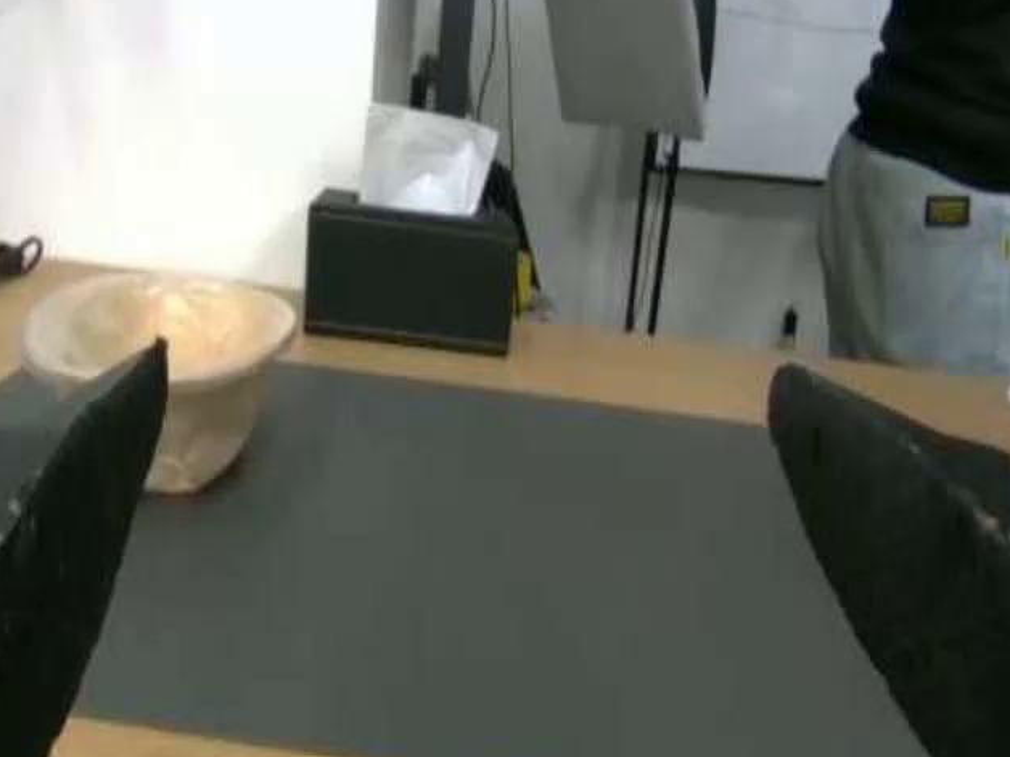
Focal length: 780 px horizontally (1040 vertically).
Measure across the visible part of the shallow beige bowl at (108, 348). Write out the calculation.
True span: about 13.4 cm
Edge pixels: (29, 315), (255, 411)
Apparent span = sqrt((255 - 29)^2 + (411 - 315)^2) = 246 px
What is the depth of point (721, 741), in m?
0.329
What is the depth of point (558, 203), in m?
2.826
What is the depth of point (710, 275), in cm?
276.7
